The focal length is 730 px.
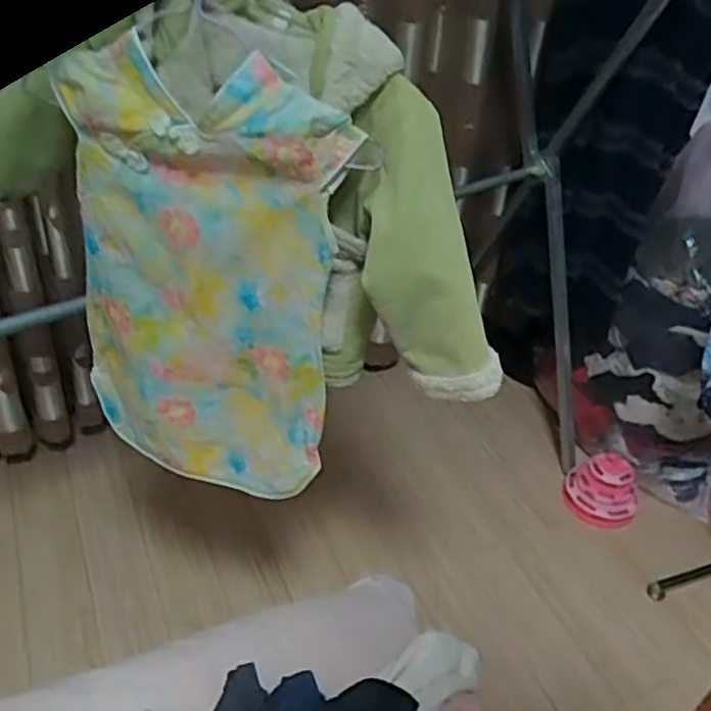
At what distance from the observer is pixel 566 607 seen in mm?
1586

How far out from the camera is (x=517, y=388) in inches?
83.52

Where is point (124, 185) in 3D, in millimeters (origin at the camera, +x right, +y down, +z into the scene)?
(-235, -173, 738)

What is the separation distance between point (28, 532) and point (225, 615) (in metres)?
0.43

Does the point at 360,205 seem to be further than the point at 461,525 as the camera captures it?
No

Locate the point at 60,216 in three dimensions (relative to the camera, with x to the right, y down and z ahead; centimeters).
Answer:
(-53.3, -25.2, 131.5)

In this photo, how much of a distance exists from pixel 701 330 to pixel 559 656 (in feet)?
2.47

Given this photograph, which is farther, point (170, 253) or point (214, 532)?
point (214, 532)

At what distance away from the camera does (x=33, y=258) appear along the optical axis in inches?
54.47

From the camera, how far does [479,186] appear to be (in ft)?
5.19

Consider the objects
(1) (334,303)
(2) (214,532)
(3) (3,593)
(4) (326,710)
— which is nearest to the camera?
(4) (326,710)

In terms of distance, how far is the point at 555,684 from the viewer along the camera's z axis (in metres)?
1.45

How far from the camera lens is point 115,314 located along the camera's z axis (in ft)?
2.79

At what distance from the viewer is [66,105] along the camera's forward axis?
69.8 centimetres

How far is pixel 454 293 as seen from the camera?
30.39 inches

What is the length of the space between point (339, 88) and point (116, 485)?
1.16 metres

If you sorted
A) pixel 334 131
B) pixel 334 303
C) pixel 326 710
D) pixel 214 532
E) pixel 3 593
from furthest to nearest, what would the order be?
pixel 214 532, pixel 3 593, pixel 334 303, pixel 326 710, pixel 334 131

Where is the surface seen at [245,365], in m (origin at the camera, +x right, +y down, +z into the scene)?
(-0.129, 0.011, 0.854)

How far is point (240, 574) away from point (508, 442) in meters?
0.86

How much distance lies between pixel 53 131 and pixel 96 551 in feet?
3.21

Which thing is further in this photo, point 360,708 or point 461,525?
point 461,525

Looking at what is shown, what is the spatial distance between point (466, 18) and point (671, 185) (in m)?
0.68

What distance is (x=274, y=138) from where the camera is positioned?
0.67 m
